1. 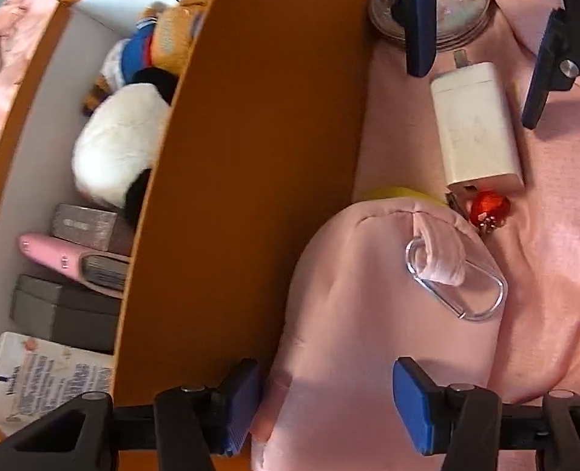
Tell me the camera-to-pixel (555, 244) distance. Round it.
It's roughly 6 in from the lens.
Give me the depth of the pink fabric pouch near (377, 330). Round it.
It's roughly 6 in from the lens.
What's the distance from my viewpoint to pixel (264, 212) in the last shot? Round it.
Looks like 7 in.
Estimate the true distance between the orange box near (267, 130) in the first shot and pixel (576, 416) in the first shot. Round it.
Around 5 in, point to point.
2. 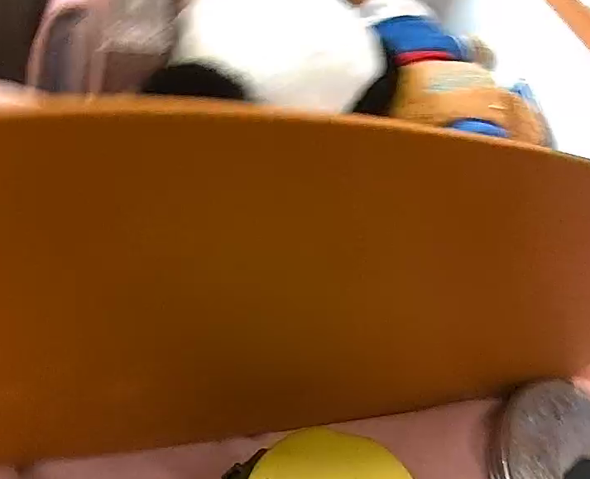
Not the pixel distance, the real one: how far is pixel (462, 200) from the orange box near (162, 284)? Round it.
It's about 2 in.
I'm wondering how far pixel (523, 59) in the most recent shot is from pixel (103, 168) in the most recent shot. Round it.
Straight line: 9 in.
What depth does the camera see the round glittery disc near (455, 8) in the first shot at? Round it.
Estimated at 8 in.
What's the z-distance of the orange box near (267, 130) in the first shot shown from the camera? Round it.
Estimated at 7 in.
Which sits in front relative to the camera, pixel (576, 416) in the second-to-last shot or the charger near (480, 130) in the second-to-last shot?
Looks like pixel (576, 416) in the second-to-last shot.
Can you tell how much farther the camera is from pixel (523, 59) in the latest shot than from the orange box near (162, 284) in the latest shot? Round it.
6 in farther.
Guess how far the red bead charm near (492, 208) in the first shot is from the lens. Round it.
Maybe 7 in.
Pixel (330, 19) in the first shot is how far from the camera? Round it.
Looks like 8 in.
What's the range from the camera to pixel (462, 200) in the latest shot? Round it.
Roughly 5 in from the viewpoint.
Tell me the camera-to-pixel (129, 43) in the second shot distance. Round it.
Estimated at 8 in.
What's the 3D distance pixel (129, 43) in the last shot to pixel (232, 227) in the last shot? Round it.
Close to 5 in.
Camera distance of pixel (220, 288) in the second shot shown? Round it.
I'd estimate 5 in.
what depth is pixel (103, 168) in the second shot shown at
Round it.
3 in or so.
